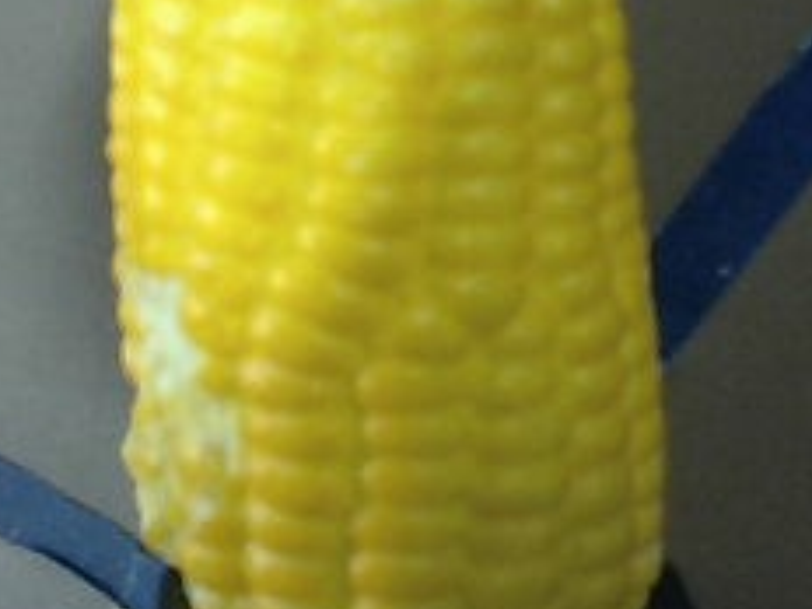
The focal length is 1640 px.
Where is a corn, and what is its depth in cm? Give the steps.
Pixel: (393, 449)
Opposite edges: (113, 150), (631, 121)
Apparent size = sqrt((631 - 113)^2 + (150 - 121)^2) = 519 px
Real size ≈ 4.1 cm
Depth = focal length * real size / apparent size = 1640 * 4.1 / 519 = 13.0 cm
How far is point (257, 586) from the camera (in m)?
0.13
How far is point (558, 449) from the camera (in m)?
0.12
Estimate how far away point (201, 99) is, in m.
0.12
